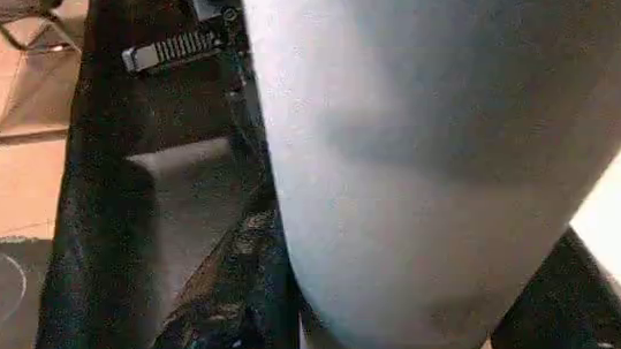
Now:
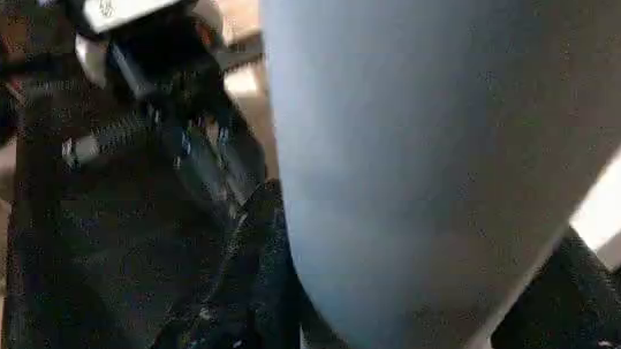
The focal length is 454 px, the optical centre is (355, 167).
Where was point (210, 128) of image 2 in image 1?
hidden
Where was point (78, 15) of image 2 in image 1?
out of view
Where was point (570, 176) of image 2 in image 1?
on the gripper
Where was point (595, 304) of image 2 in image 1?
on the gripper
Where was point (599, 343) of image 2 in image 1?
on the gripper
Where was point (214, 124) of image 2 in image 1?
hidden
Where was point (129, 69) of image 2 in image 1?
out of view
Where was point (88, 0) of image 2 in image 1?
out of view
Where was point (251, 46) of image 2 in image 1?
out of view
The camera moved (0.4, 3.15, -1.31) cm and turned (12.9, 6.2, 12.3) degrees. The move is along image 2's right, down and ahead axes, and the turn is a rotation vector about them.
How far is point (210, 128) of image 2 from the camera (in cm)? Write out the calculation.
Match in image 1: hidden, so can't triangulate
Depth ≈ 23.6 cm
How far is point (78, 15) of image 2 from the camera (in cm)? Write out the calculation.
Match in image 1: out of view, so can't triangulate
Depth ≈ 15.7 cm
